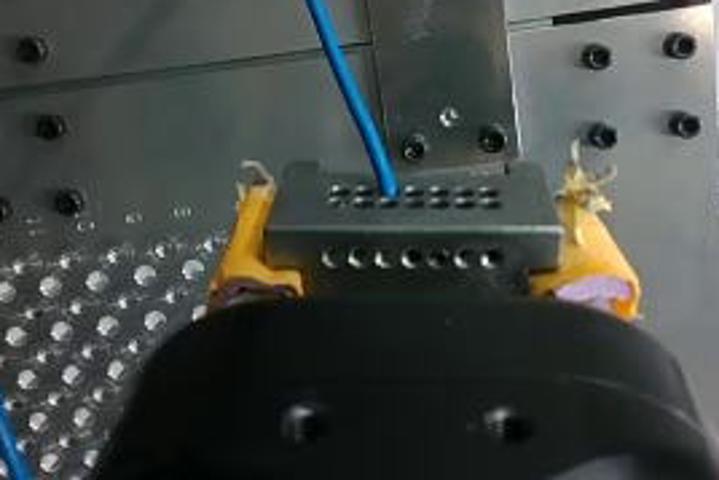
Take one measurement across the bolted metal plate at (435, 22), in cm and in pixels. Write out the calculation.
Actual span ~ 4.8 cm
Edge pixels: (373, 37), (501, 23)
Span in the image = sqrt((501 - 373)**2 + (37 - 23)**2) = 129 px
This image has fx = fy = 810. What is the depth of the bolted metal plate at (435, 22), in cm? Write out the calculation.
Depth = focal length * actual span / span in the image = 810 * 4.8 / 129 = 30.1 cm
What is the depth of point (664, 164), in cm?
31.5
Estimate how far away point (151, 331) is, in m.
0.340
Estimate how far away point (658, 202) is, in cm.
31.8
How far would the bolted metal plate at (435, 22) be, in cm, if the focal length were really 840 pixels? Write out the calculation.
Depth = focal length * actual span / span in the image = 840 * 4.8 / 129 = 31.3 cm
